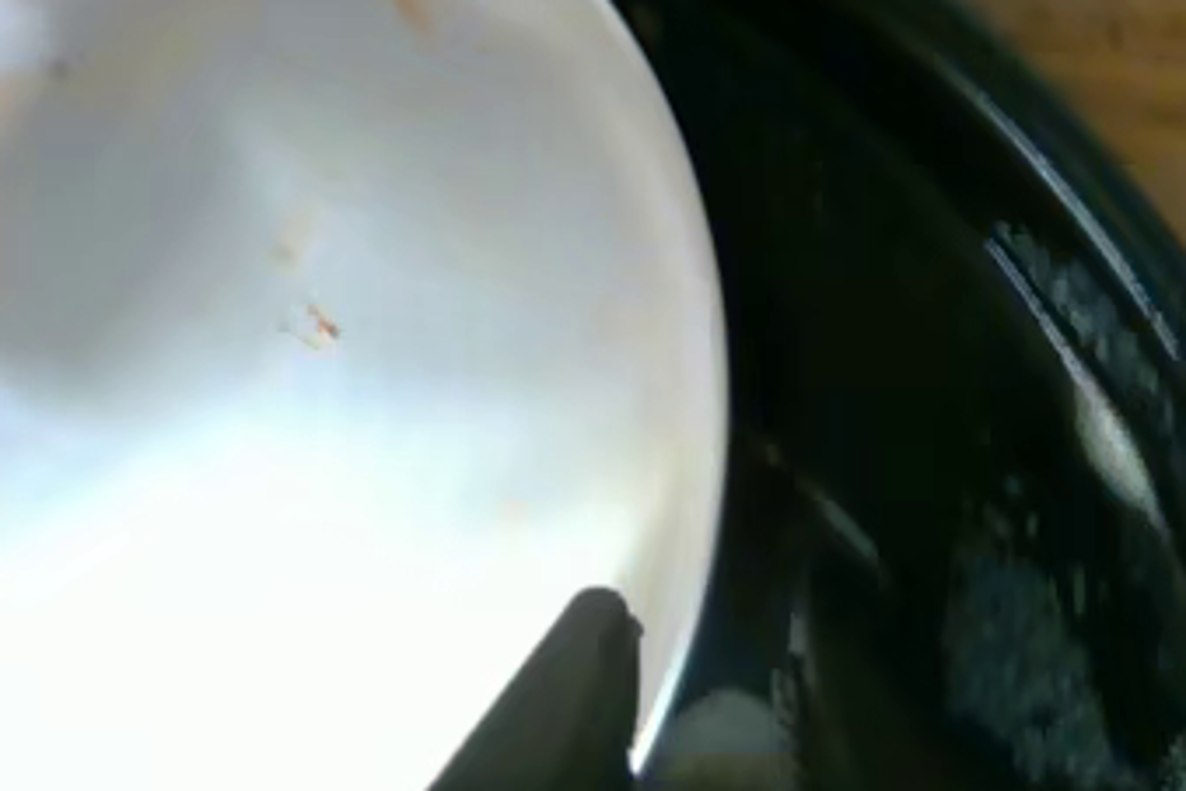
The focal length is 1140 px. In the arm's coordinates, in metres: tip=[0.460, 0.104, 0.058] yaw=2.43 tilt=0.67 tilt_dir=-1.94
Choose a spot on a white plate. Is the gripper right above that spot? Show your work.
White plate: at (124, 621)
Spot straight below the gripper: (817, 577)
Error right in the picture ≈ -0.111 m
Error up in the picture ≈ -0.011 m
Picture right, in the arm's axes = (cos(yaw), sin(yaw)) = (cos(2.43), sin(2.43)) = (-0.757, 0.653)
Picture up, in the arm's axes = (-sin(yaw), cos(yaw)) = (-0.653, -0.757)
Move = error right × picture right + error up × picture up = -0.111 × (-0.757, 0.653) + (-0.011) × (-0.653, -0.757) = (0.091, -0.064) m
Target = tip + move = (0.460, 0.104) + (0.091, -0.064) = (0.551, 0.040) m
Length of the move = √(0.091² + (-0.064)²) = 0.111 m
Lined up (within 0.02 m)? 0.111 ≥ 0.02, so no
